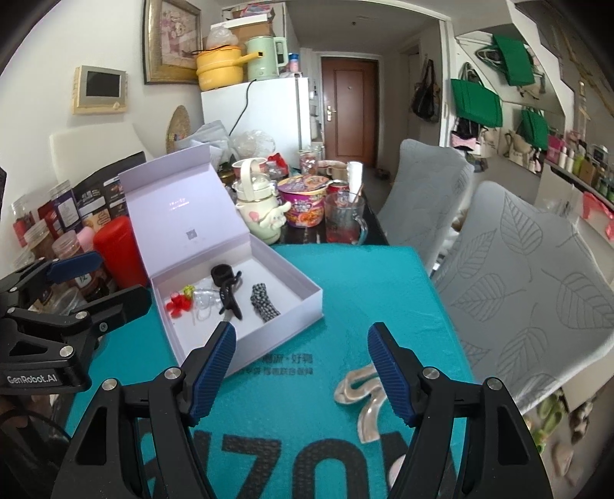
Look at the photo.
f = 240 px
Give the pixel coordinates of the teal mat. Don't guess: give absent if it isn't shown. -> [383, 291]
